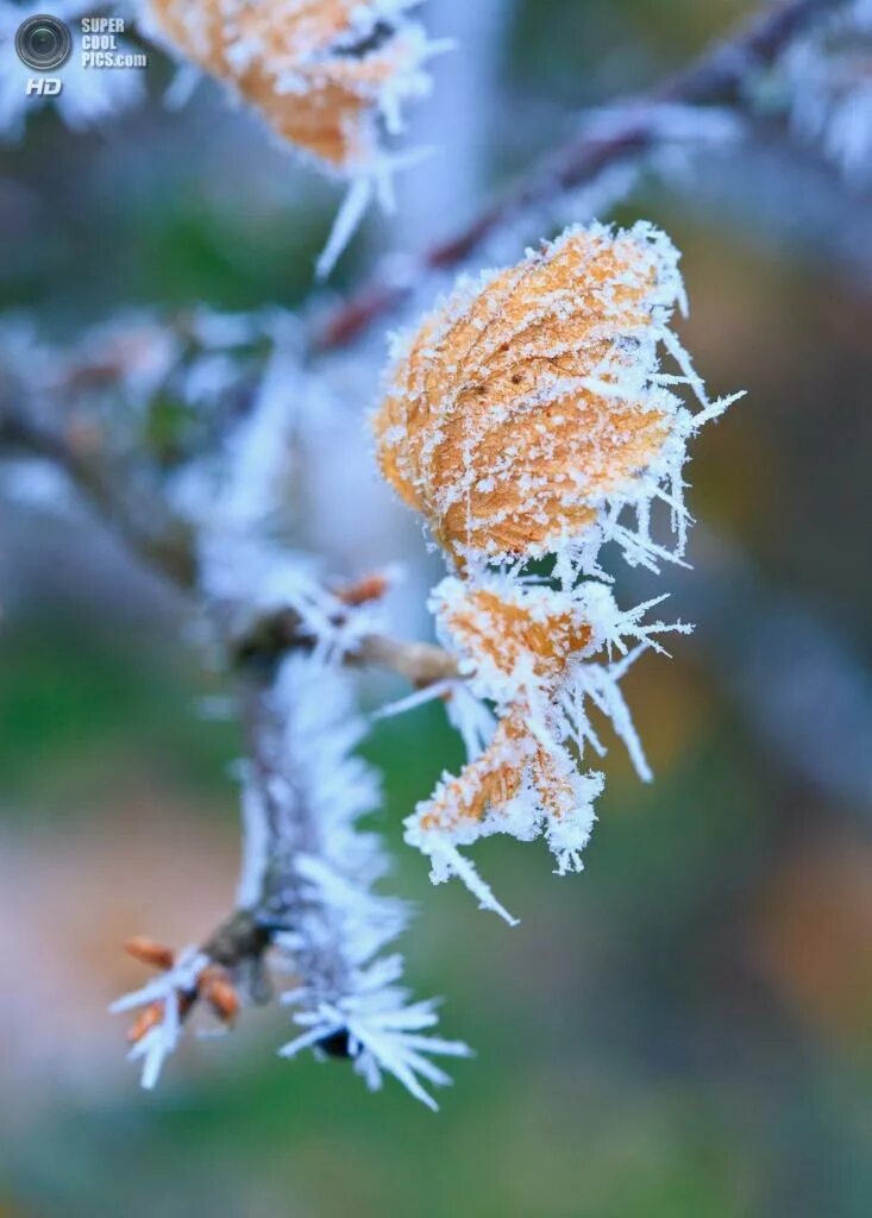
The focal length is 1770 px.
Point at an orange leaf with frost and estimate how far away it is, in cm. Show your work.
Pixel: (534, 396)
Opposite edges: (432, 533), (659, 233)
Span in pixels = √((659 − 432)² + (533 − 233)²) = 376 px
True span ≈ 4.0 cm
Distance from the camera = focal length × true span / span in pixels = 1770 × 4.0 / 376 = 18.8 cm
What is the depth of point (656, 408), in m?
0.185
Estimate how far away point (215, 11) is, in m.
0.237
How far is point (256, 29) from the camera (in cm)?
23.4
